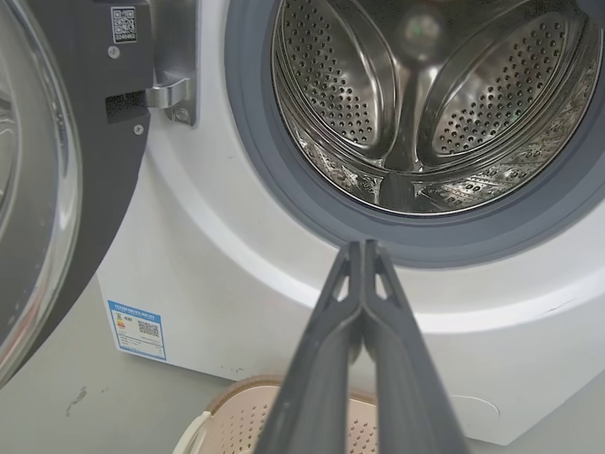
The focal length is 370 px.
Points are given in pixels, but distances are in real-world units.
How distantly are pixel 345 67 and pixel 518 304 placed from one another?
0.487 metres

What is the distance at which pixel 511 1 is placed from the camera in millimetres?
523

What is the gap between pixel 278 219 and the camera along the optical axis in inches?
15.45

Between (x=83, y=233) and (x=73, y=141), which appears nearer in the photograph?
(x=73, y=141)

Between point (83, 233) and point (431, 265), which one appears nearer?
point (83, 233)

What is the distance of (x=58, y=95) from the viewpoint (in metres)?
0.157

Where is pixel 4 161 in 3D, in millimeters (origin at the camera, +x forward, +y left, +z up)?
(220, 155, 34)

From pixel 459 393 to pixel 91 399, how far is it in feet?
1.641

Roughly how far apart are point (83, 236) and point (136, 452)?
13.93 inches

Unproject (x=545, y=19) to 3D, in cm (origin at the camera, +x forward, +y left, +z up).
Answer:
(52.7, -38.0, 33.1)

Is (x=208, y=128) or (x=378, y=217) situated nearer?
(x=208, y=128)

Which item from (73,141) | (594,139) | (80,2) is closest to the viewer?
(73,141)

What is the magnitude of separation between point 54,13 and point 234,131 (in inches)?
5.97

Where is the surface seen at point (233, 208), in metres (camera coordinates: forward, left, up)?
(0.397, 0.068, 0.018)

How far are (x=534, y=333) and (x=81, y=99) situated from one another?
449 mm

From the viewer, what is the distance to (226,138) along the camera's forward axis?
0.351 meters

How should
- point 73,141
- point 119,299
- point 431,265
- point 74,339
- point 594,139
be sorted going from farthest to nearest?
point 74,339
point 119,299
point 431,265
point 594,139
point 73,141

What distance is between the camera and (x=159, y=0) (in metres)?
0.289

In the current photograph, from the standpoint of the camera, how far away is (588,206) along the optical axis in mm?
292

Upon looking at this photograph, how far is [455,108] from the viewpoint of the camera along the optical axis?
0.635m

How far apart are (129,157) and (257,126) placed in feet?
0.333

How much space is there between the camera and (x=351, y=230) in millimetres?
376

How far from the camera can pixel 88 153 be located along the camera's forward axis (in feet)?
0.887
